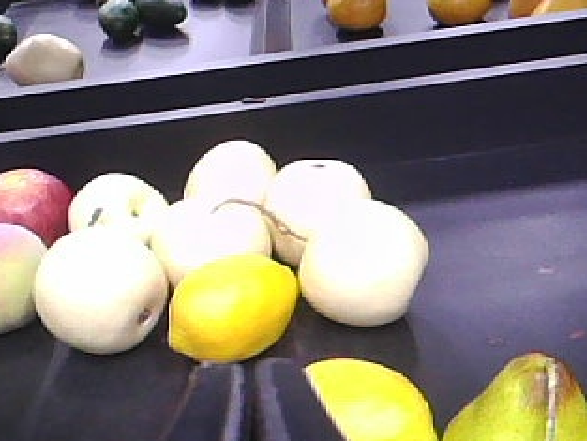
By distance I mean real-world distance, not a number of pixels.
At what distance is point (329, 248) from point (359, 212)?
0.105 ft

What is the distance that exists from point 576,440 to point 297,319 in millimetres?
238

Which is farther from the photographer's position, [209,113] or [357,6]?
[357,6]

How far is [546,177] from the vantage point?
771 mm

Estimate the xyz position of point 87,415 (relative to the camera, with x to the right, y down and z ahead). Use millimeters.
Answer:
(-125, 118, 560)

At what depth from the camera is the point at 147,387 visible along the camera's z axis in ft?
1.897

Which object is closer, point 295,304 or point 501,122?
point 295,304

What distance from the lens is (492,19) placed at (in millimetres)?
1142

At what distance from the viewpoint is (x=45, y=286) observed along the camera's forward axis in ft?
1.915

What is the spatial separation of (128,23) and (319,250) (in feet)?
2.495

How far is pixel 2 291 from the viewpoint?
2.053ft

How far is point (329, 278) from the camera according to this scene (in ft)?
1.908

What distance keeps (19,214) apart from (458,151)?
1.251 feet

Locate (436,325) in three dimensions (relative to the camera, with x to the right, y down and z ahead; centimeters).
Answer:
(9.0, 6.7, 60.2)

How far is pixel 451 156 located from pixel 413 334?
0.894ft

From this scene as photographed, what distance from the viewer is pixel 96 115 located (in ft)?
2.962

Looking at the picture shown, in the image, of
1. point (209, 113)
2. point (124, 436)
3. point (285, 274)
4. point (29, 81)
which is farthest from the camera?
point (29, 81)

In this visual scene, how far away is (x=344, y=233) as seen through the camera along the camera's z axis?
58.7cm

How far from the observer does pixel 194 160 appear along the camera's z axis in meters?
0.816

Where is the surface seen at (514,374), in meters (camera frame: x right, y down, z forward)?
(0.098, 0.069, 0.424)

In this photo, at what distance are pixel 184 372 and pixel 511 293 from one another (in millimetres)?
221

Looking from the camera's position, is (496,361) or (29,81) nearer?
(496,361)

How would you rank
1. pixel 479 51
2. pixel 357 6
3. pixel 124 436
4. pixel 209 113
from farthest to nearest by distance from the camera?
pixel 357 6
pixel 479 51
pixel 209 113
pixel 124 436
